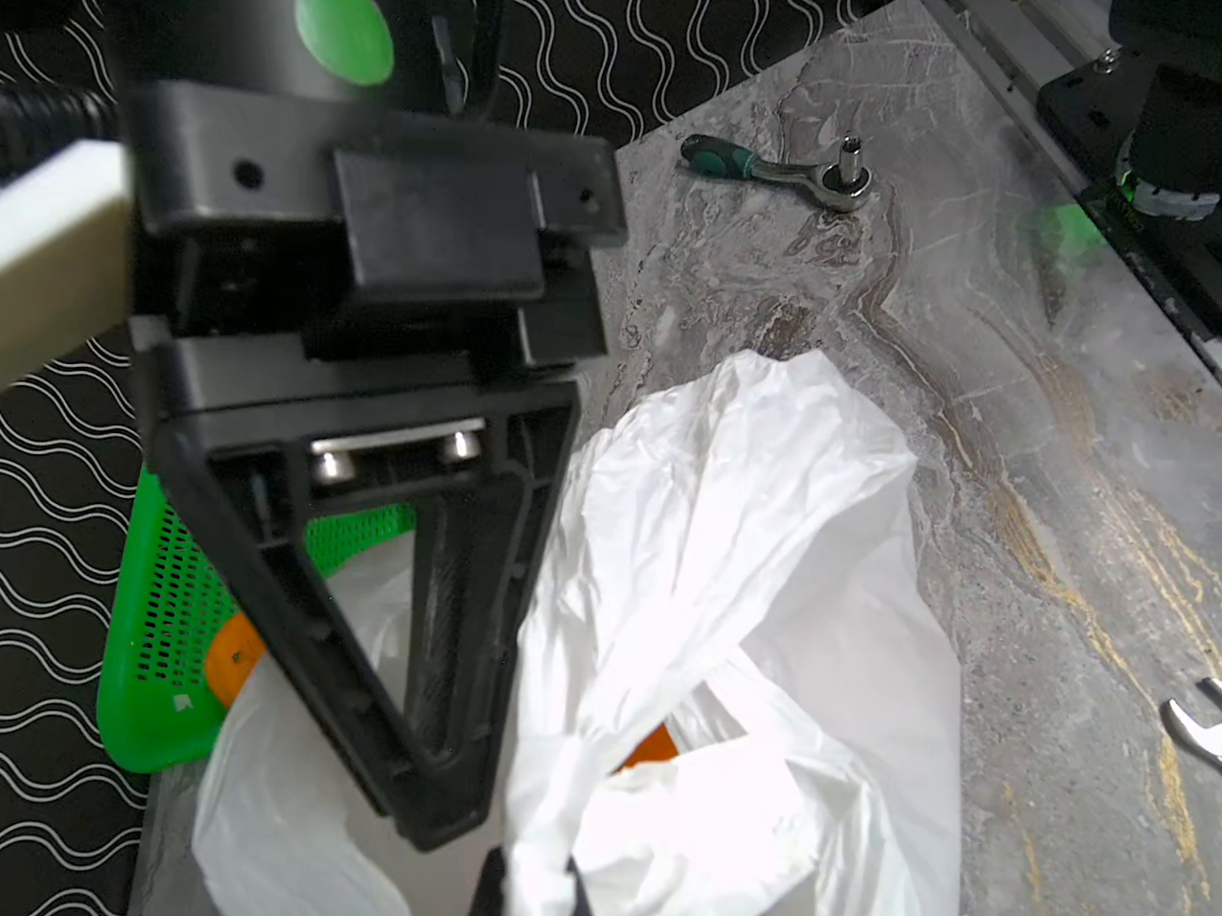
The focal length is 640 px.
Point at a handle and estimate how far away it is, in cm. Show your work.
Position in the image: (719, 159)
Opposite edges: (681, 150), (756, 166)
Size in the image = √((756 − 681)² + (166 − 150)²) = 77 px
Physical size ≈ 6.3 cm
Distance = focal length × physical size ÷ size in the image = 640 × 6.3 ÷ 77 = 52.4 cm
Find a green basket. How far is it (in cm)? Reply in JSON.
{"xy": [156, 706], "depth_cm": 44.1}
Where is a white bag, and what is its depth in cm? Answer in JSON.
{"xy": [725, 602], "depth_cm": 11.9}
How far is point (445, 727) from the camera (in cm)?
11.8
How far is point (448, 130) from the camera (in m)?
0.083
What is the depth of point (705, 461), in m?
0.133
